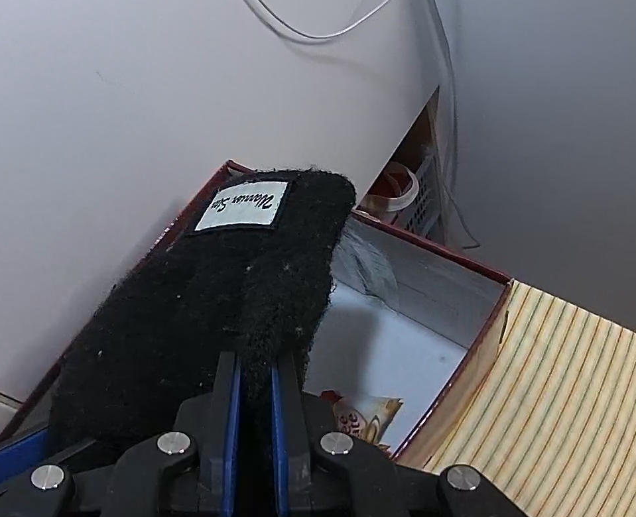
[request] Estimate the camera's range to pixel [450, 241].
1) 51 centimetres
2) 88 centimetres
[reply] 2
[request] Depth estimate for pixel [429, 392], please.
1) 5 centimetres
2) 11 centimetres
3) 24 centimetres
[reply] 3
[request] What is the direct line distance between pixel [429, 392] and pixel [43, 91]?
1) 63 centimetres
2) 29 centimetres
[reply] 2
[request] Along the viewing direction, how far away is pixel [577, 132]?
1) 23 centimetres
2) 47 centimetres
[reply] 2
